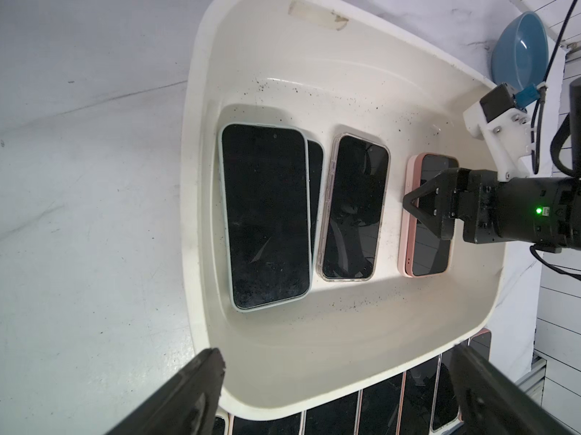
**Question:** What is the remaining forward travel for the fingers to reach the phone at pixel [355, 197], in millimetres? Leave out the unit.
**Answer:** 189

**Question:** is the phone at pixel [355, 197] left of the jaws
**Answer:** No

